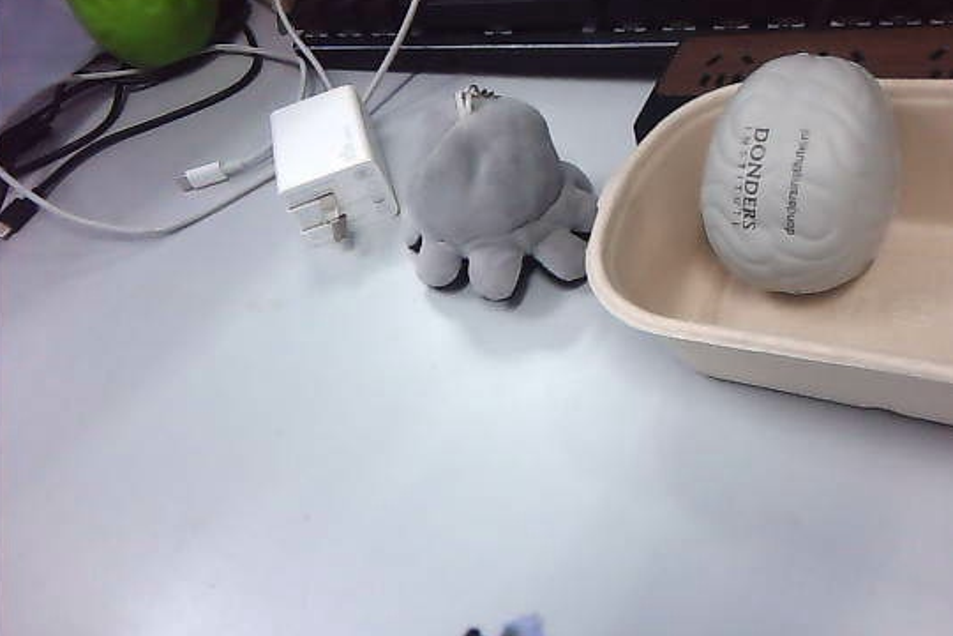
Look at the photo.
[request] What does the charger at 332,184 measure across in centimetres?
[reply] 4.5
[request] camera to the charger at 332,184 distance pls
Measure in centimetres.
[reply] 34.1
